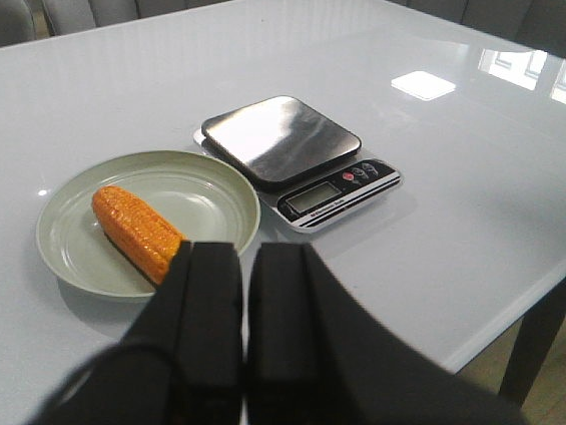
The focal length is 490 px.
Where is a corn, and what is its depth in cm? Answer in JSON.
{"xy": [137, 233], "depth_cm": 40.0}
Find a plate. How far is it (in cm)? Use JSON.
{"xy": [216, 195], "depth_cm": 49.1}
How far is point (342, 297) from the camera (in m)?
0.088
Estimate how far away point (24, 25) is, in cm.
99.4
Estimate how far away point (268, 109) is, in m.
0.583
